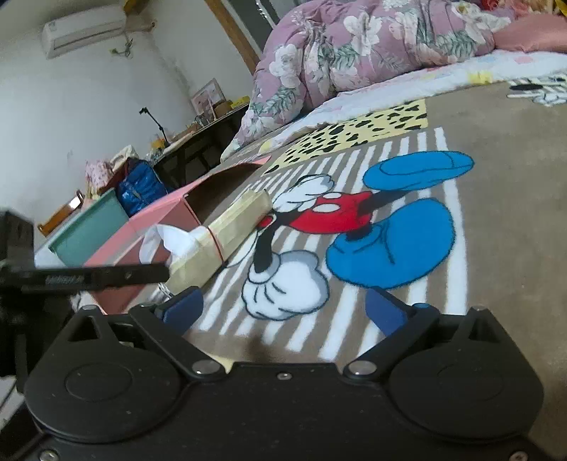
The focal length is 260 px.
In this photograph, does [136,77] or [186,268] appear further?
[136,77]

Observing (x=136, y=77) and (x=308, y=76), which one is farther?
(x=136, y=77)

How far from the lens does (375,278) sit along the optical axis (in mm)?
159

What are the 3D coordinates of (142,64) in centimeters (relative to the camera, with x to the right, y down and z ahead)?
(-131.0, -152.1, 183.5)

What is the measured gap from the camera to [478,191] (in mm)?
159

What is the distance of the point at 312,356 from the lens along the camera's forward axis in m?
0.14

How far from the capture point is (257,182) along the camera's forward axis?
0.47 metres

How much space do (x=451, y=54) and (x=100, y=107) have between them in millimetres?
2244

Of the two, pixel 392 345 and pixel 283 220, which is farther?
pixel 283 220

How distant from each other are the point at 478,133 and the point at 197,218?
0.44 metres

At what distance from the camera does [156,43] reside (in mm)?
1941

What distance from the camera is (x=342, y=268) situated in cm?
18.4

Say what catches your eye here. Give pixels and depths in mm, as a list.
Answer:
- blanket [496, 177]: 156 mm
- green bin [92, 231]: 1150 mm

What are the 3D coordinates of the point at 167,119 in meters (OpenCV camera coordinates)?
(-1.031, -0.963, 2.025)

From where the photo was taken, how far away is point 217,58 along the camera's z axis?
6.241 feet

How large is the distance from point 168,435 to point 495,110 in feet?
1.34

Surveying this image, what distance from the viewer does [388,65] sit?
2.484 feet

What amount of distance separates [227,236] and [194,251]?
0.04 meters
